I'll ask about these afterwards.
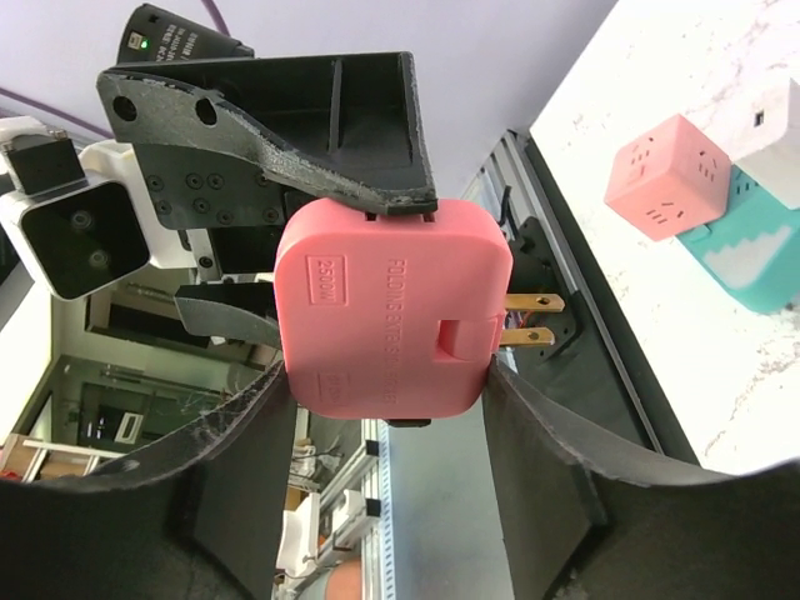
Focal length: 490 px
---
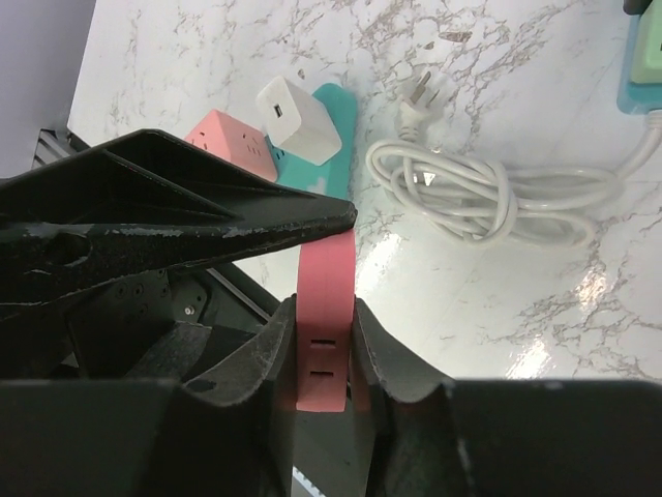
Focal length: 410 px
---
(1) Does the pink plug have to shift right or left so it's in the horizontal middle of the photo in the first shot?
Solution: Left.
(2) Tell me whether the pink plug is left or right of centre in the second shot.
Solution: Left.
